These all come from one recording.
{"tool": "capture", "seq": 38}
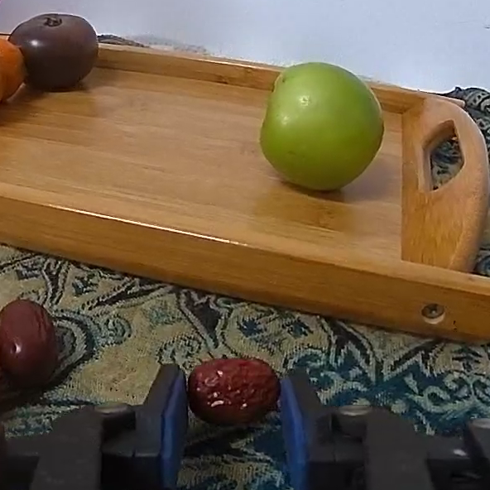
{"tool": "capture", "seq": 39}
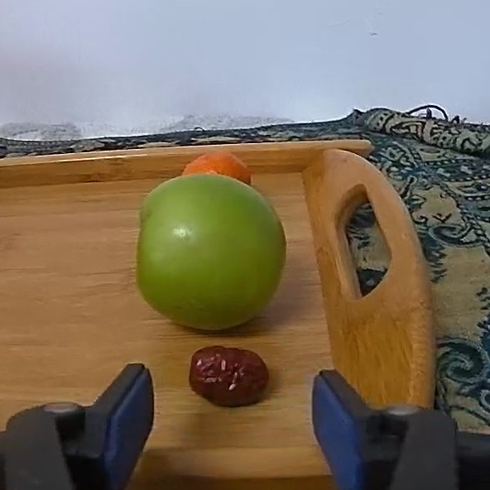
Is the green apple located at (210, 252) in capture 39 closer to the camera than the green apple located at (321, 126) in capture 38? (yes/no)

Yes.

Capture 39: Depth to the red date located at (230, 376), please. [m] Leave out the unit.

0.196

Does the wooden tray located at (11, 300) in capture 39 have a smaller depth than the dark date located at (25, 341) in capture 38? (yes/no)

No.

